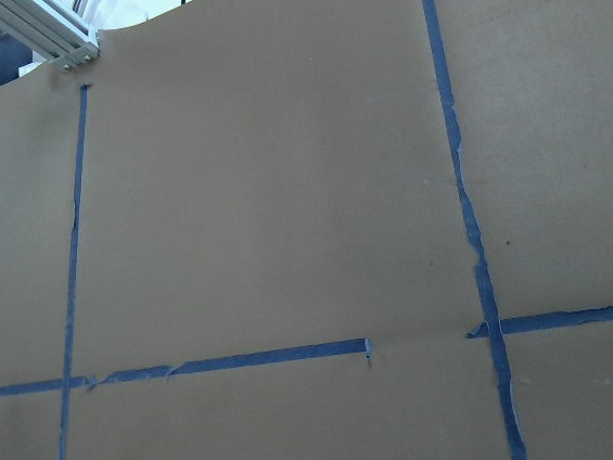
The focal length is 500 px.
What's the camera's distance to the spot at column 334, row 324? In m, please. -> Roughly 0.392 meters
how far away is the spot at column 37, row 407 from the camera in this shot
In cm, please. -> Roughly 48.8 centimeters
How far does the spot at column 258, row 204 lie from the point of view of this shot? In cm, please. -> Roughly 45.1 centimeters
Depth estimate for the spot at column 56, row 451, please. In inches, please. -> Roughly 18.2 inches
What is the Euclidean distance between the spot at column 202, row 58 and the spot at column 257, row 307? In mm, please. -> Roughly 278 millimeters
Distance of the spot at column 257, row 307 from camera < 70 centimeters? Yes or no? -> Yes
